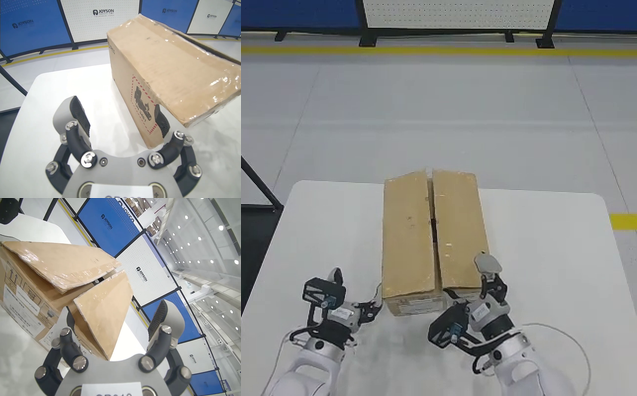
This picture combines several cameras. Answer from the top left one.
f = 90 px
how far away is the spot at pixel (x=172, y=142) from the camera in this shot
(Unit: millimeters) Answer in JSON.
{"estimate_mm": 68}

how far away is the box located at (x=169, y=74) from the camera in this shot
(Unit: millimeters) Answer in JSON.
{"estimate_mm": 126}

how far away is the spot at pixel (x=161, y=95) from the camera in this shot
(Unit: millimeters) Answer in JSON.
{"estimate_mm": 114}

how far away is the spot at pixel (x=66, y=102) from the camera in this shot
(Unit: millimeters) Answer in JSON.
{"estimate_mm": 90}

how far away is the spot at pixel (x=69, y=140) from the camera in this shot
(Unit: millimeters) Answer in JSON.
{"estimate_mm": 69}

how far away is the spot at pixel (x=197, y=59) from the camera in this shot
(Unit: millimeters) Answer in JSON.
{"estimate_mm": 127}

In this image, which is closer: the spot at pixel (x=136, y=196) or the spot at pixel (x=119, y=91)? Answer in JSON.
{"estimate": "spot at pixel (x=136, y=196)"}

